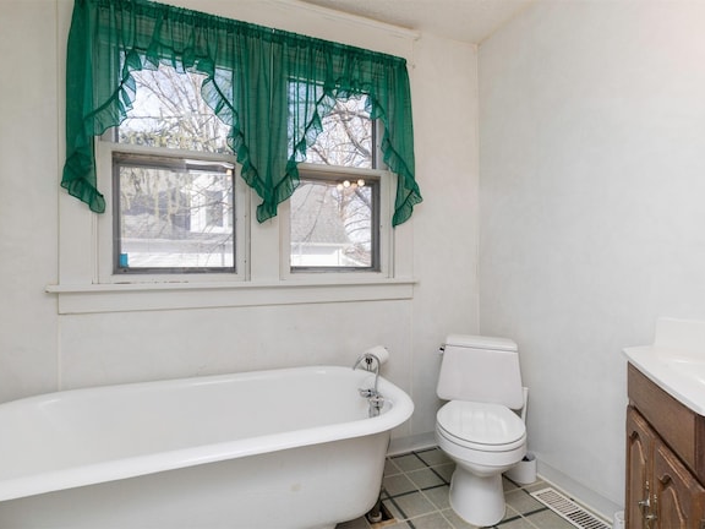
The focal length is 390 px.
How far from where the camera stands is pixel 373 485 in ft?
5.14

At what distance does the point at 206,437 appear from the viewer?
1.82 meters

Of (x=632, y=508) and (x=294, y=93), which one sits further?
(x=294, y=93)

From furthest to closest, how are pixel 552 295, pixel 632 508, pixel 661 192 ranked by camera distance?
1. pixel 552 295
2. pixel 661 192
3. pixel 632 508

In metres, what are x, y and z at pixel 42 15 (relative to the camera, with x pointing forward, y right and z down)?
(1.72, -1.36, -1.09)

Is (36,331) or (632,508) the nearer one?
(632,508)

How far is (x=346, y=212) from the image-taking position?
2377 mm

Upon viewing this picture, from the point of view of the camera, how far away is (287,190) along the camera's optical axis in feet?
6.66

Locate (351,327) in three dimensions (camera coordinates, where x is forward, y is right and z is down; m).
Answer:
(2.28, 0.00, 0.37)

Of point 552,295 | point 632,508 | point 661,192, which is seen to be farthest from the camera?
point 552,295

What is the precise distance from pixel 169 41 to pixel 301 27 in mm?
707

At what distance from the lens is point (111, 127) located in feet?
6.01

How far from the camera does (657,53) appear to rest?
1554 millimetres

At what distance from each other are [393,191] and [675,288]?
4.76 ft

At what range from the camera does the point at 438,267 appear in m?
2.49

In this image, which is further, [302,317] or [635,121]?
[302,317]

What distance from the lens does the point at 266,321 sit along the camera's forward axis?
210 centimetres

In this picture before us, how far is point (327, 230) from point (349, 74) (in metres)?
0.88

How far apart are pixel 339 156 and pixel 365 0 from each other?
824 mm

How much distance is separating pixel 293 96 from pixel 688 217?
6.04 ft

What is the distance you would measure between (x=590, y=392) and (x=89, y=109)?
259 centimetres

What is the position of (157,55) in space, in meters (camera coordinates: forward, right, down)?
(1.79, -0.89, -0.95)

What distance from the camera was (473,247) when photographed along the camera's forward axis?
2583mm
